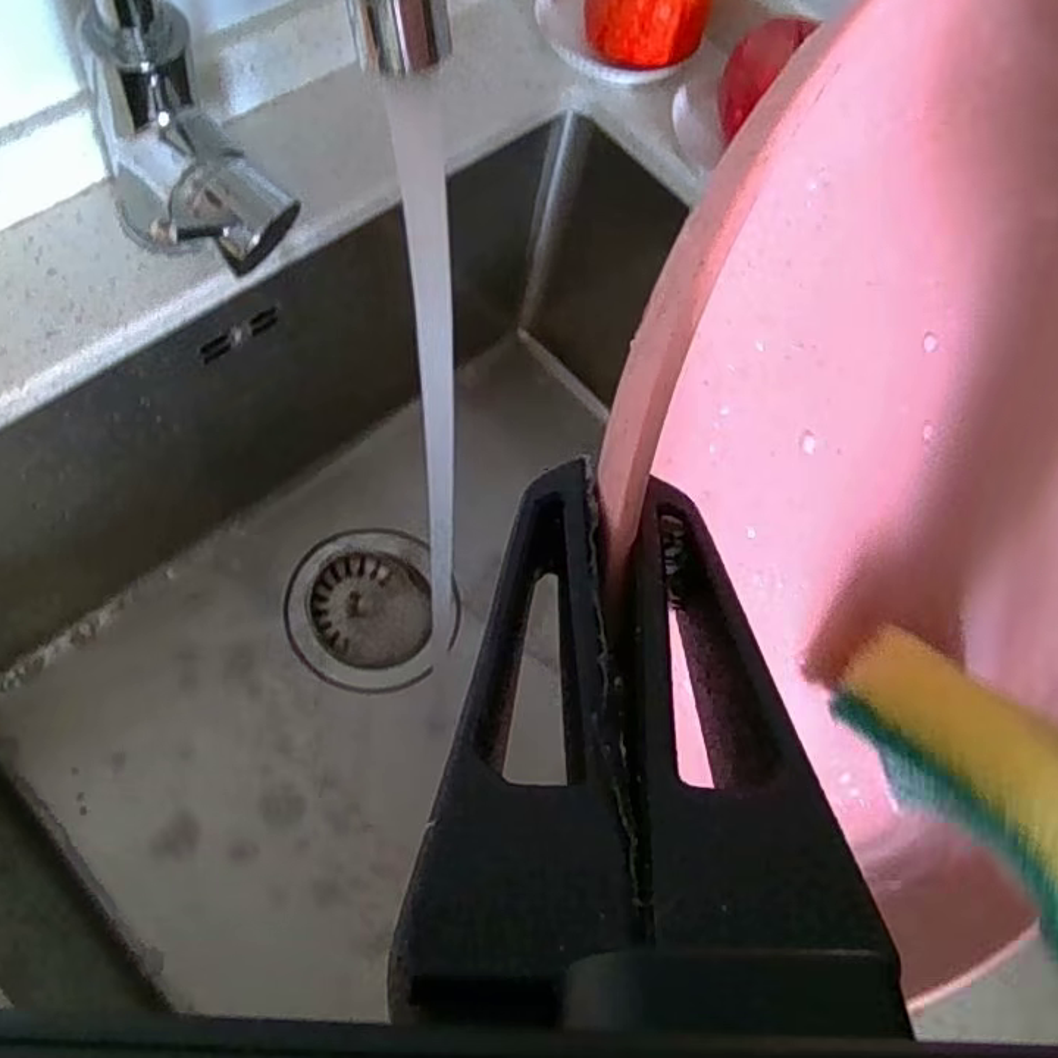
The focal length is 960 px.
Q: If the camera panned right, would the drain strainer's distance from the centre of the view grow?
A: yes
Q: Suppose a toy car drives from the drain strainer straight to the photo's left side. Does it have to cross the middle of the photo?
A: no
